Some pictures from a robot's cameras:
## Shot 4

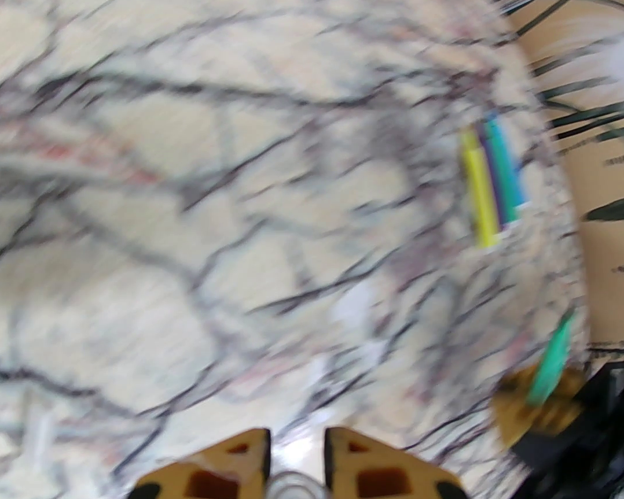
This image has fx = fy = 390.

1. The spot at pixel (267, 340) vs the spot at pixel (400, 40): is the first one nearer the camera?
Yes.
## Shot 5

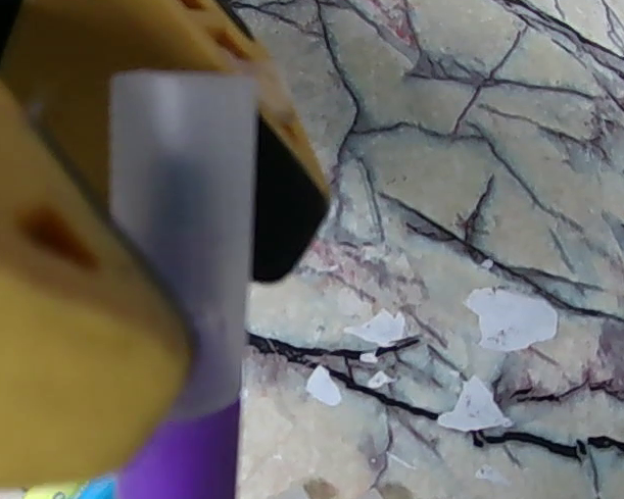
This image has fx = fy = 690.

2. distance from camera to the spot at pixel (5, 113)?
Approx. 4.3 cm.
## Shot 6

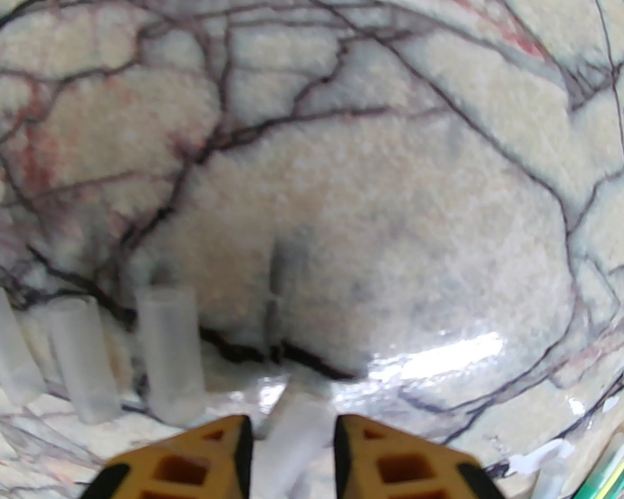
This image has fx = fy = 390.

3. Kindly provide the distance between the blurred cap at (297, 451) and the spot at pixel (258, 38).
Approx. 12.1 cm.
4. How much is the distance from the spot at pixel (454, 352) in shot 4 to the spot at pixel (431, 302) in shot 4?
Approx. 5.5 cm.
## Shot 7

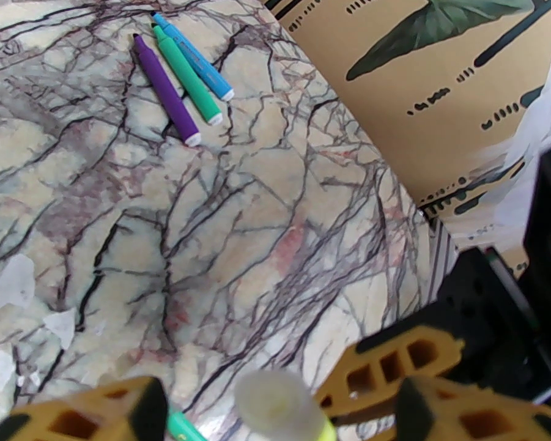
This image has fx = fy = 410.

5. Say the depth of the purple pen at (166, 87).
Approx. 32.4 cm.
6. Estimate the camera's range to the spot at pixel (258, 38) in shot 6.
Approx. 8.4 cm.
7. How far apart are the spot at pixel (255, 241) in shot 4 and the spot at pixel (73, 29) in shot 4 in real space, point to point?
Approx. 17.2 cm.
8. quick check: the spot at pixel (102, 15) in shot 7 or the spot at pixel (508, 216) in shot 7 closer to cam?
The spot at pixel (102, 15) in shot 7.
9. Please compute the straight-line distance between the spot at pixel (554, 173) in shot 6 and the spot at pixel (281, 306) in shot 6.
Approx. 9.3 cm.
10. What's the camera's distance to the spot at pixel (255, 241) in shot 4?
Approx. 21.4 cm.
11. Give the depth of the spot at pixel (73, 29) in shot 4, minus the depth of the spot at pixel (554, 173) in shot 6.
6.0 cm.
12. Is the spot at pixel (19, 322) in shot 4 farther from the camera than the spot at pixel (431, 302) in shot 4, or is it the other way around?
The spot at pixel (431, 302) in shot 4.
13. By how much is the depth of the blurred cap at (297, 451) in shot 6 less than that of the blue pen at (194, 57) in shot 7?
25.0 cm.
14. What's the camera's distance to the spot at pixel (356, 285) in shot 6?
Approx. 10.2 cm.
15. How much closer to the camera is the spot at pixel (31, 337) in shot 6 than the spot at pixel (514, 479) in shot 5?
12.8 cm.
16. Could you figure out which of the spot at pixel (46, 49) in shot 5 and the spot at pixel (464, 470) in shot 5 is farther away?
The spot at pixel (464, 470) in shot 5.
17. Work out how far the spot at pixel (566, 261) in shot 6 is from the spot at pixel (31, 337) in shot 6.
Approx. 17.6 cm.
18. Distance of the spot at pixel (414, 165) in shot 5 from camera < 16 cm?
No.
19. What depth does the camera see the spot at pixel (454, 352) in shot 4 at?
Approx. 30.2 cm.
